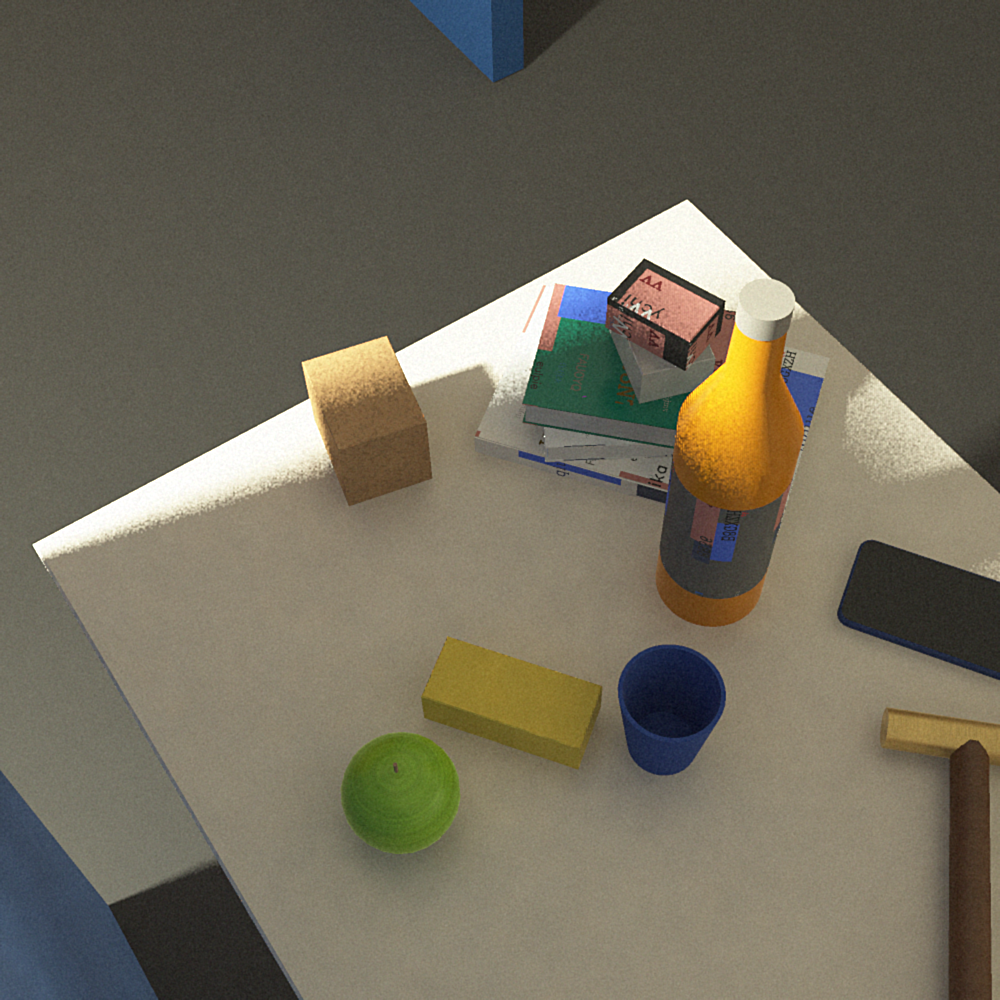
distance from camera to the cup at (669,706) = 952 mm
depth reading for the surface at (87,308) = 2055 mm
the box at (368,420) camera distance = 1011 mm
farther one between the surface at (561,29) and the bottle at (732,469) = the surface at (561,29)
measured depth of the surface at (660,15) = 2389 mm
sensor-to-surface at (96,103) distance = 2294 mm
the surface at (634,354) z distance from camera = 1011 mm
